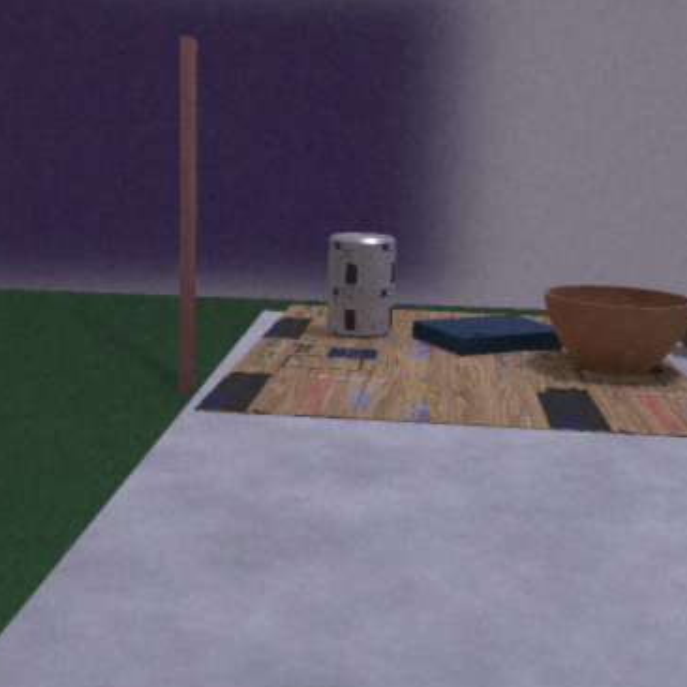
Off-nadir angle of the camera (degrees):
78
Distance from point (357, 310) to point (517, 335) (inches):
6.8
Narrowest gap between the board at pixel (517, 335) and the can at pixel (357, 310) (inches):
1.0
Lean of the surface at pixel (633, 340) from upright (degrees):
26
